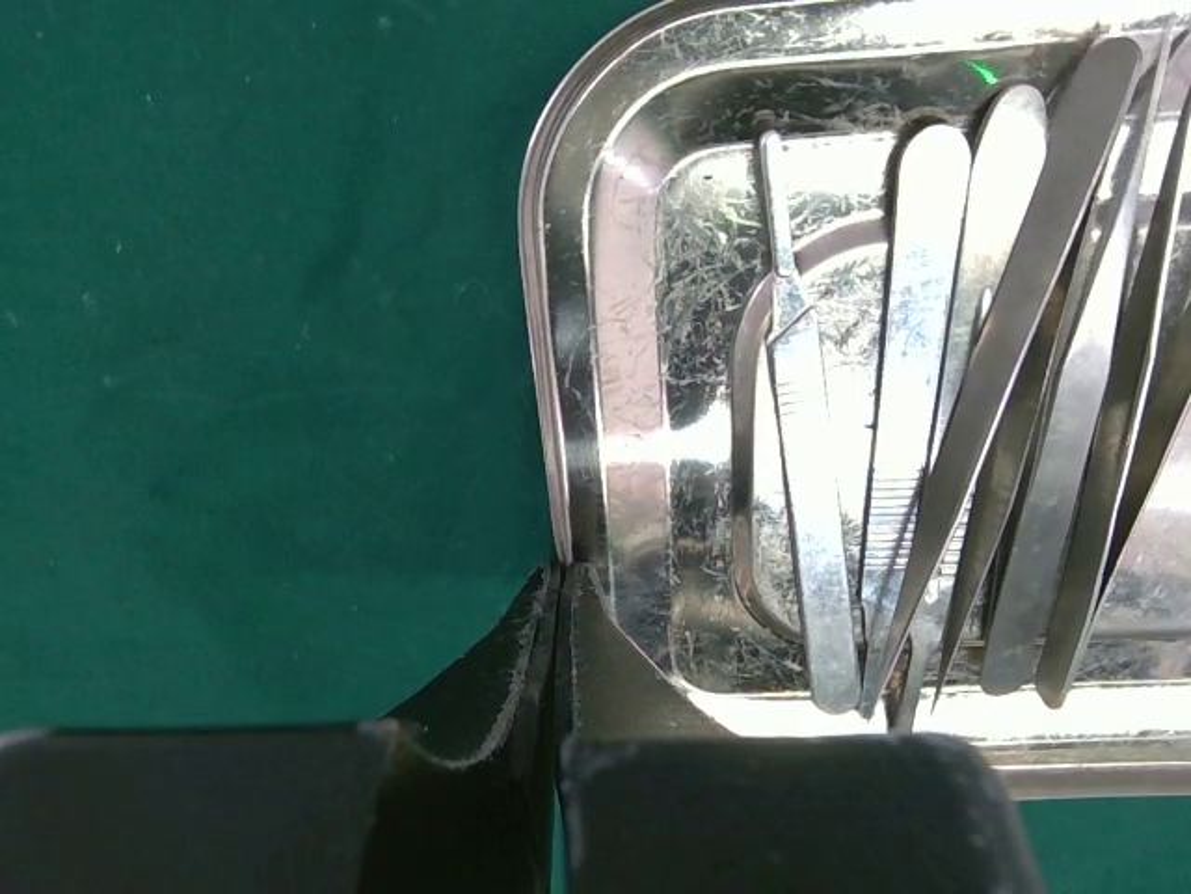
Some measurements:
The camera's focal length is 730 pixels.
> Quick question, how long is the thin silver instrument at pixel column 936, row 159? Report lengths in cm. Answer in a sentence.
The longest measurement of the thin silver instrument at pixel column 936, row 159 is around 10.0 cm.
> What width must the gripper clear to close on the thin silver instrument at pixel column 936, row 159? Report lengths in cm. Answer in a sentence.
The breadth of the thin silver instrument at pixel column 936, row 159 is about 1.1 cm.
